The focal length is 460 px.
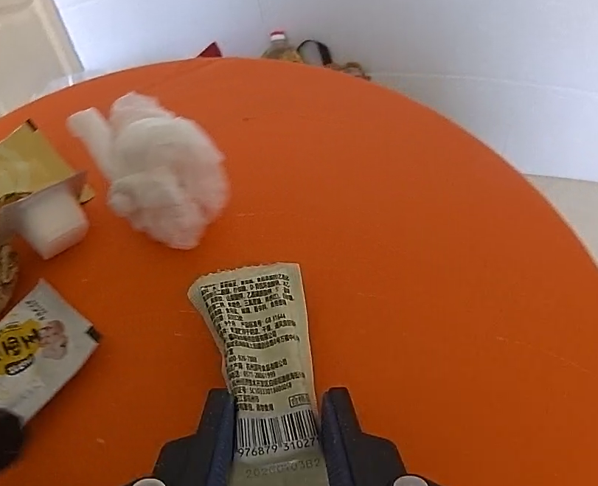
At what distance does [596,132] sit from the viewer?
104.4 centimetres

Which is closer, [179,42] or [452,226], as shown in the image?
[452,226]

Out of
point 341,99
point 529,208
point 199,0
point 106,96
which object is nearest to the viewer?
point 529,208

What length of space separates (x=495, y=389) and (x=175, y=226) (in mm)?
134

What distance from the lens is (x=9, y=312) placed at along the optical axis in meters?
0.167

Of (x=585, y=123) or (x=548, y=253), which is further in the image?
(x=585, y=123)

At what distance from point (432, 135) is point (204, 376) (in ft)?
0.520

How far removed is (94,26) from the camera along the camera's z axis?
3.399 feet

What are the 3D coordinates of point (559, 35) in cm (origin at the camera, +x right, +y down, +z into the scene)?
(62.1, -50.8, 87.5)

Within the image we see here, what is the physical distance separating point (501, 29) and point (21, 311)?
42.93 inches

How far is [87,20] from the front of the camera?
1.024m

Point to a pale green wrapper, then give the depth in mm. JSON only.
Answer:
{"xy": [262, 346], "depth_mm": 120}

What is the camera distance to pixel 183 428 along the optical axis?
0.445 ft

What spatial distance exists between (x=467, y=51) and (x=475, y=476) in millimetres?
1073

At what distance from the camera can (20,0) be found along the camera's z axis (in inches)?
33.81

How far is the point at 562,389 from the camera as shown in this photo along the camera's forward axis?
5.01 inches

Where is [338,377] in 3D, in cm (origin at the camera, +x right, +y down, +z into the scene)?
(1.3, 4.3, 14.2)

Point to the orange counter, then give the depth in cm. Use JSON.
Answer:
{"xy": [432, 243], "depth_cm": 17.4}

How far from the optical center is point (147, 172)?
0.582 ft
